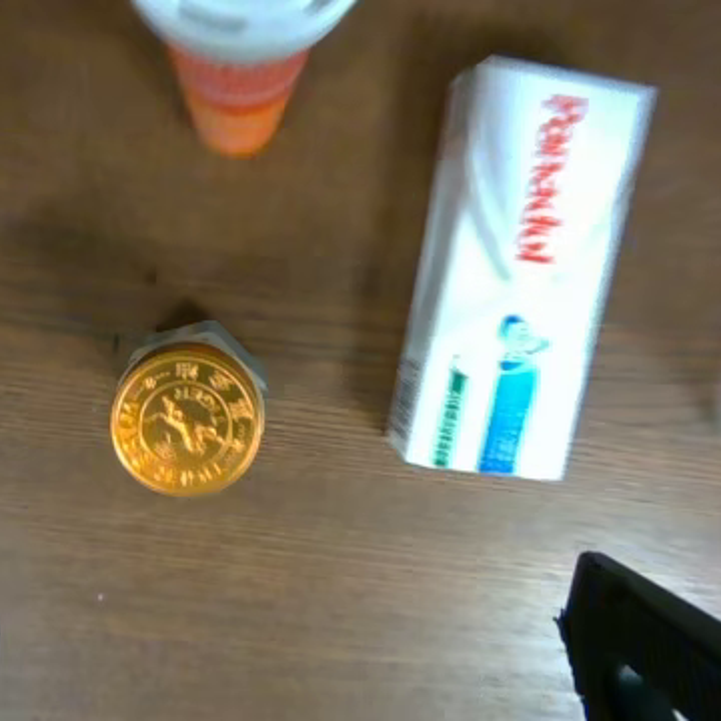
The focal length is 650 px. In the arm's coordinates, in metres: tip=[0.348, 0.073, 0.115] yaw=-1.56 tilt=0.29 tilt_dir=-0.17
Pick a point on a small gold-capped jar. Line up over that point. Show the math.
Small gold-capped jar: at (189, 409)
Where the gripper would land: (266, 443)
Offset right in the picture ≈ -0.020 m
Offset up in the picture ≈ 0.009 m
Picture right, in the arm's axes = (cos(yaw), sin(yaw)) = (cos(-1.56), sin(-1.56)) = (0.011, -1.000)
Picture up, in the arm's axes = (-sin(yaw), cos(yaw)) = (1.000, 0.011)
Move = offset right × picture right + offset up × picture up = -0.020 × (0.011, -1.000) + 0.009 × (1.000, 0.011) = (0.009, 0.020) m
New position = tip + move = (0.348, 0.073) + (0.009, 0.020) = (0.357, 0.093) m
Distance to move = √(0.009² + 0.020²) = 0.022 m
Already lined up (within 0.02 m)? 0.022 ≥ 0.02, so no
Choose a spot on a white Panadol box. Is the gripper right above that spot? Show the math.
White Panadol box: at (545, 129)
Where the gripper would land: (266, 443)
Offset right in the picture ≈ 0.079 m
Offset up in the picture ≈ 0.084 m
Picture right, in the arm's axes = (cos(yaw), sin(yaw)) = (cos(-1.56), sin(-1.56)) = (0.011, -1.000)
Picture up, in the arm's axes = (-sin(yaw), cos(yaw)) = (1.000, 0.011)
Move = offset right × picture right + offset up × picture up = 0.079 × (0.011, -1.000) + 0.084 × (1.000, 0.011) = (0.085, -0.078) m
New position = tip + move = (0.348, 0.073) + (0.085, -0.078) = (0.433, -0.005) m
Distance to move = √(0.085² + (-0.078)²) = 0.115 m
Lined up (within 0.02 m)? 0.115 ≥ 0.02, so no
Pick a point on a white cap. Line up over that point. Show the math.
White cap: at (237, 31)
Where the gripper would land: (266, 443)
Offset right in the picture ≈ -0.006 m
Offset up in the picture ≈ 0.073 m
Picture right, in the arm's axes = (cos(yaw), sin(yaw)) = (cos(-1.56), sin(-1.56)) = (0.011, -1.000)
Picture up, in the arm's axes = (-sin(yaw), cos(yaw)) = (1.000, 0.011)
Move = offset right × picture right + offset up × picture up = -0.006 × (0.011, -1.000) + 0.073 × (1.000, 0.011) = (0.073, 0.007) m
New position = tip + move = (0.348, 0.073) + (0.073, 0.007) = (0.421, 0.080) m
Distance to move = √(0.073² + 0.007²) = 0.073 m
Already lined up (within 0.02 m)? 0.073 ≥ 0.02, so no
